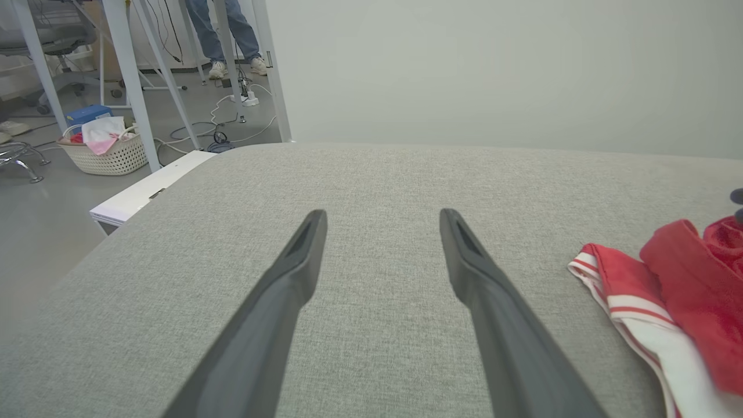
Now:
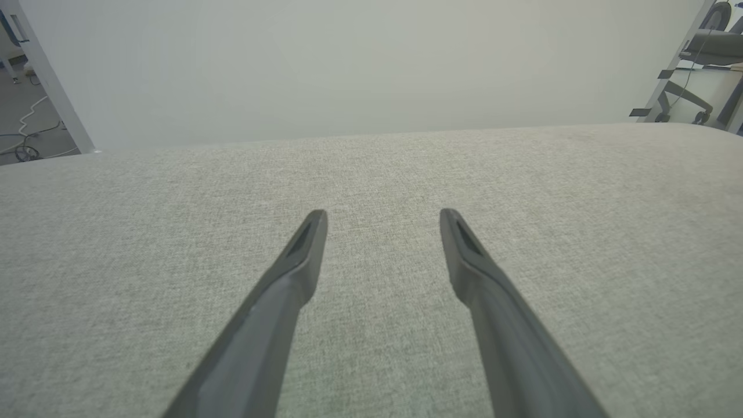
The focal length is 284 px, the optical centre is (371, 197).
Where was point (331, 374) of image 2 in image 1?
[490, 248]
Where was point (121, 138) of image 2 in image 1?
[309, 133]
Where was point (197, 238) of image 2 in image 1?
[412, 189]
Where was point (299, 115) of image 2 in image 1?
[434, 127]
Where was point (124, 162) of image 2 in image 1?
[350, 149]
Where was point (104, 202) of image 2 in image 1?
[356, 168]
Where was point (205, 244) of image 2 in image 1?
[417, 193]
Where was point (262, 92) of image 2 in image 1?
[410, 108]
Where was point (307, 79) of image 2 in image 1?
[446, 100]
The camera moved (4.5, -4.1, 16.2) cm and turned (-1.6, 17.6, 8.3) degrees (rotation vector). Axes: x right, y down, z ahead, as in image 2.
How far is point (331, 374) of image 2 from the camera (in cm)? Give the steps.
Same point in image 1: (490, 248)
Lens distortion: small
With the camera's turn undone = (490, 248) rotated by (1.6, -17.6, -8.3) degrees = (401, 226)
Parallax in y = 226 - 374 = -148 px
Pixels from centre = 226 - 197 = 29 px
Depth = (focal length * move down - pixels from centre * move ahead) / parallax = (284 * (-4.1) - 29 * 16.2) / (-148) = (-1164.4 - 469.8) / (-148) = -1634.2 / (-148) = 11.0 cm
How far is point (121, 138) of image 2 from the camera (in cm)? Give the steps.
Same point in image 1: (309, 133)
Lens distortion: too large to triangulate
Estimated depth: about 48.6 cm
